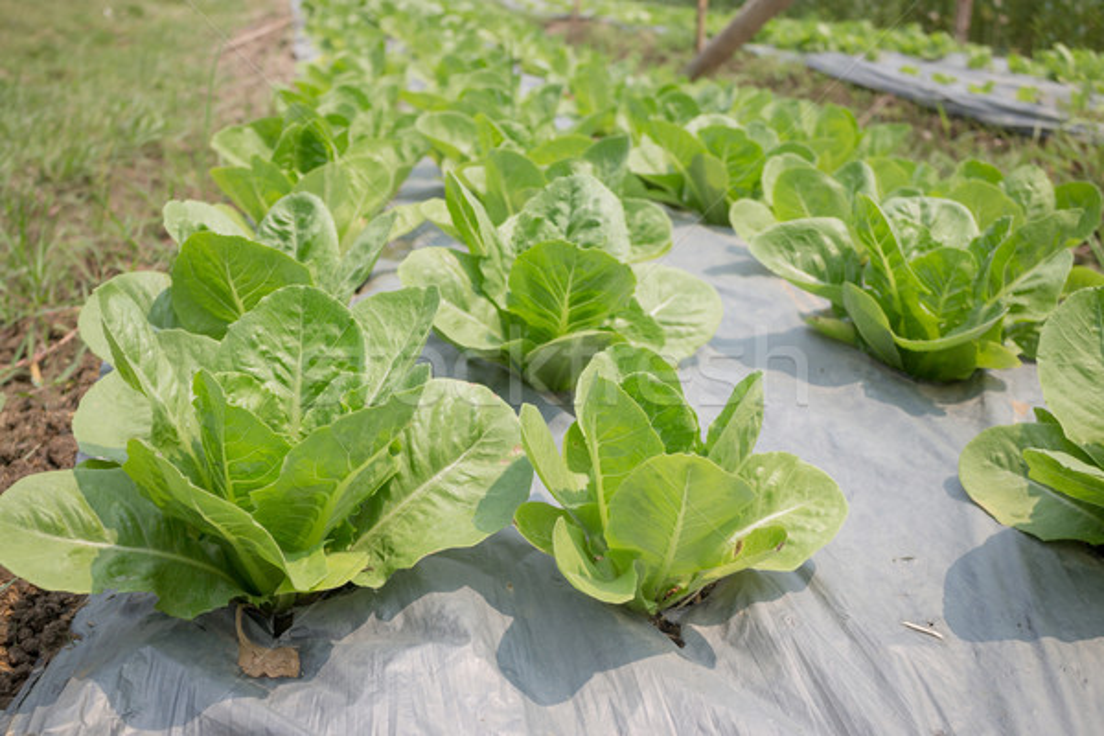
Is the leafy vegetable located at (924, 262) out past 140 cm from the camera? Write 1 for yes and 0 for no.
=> 0
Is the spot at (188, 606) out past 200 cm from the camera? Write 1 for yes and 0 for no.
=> 0
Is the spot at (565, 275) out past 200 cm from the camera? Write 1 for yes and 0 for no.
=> 0
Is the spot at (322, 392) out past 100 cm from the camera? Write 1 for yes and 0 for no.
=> 0
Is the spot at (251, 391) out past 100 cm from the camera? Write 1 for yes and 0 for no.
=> 0
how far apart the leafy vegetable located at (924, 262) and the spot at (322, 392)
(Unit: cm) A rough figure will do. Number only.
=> 53
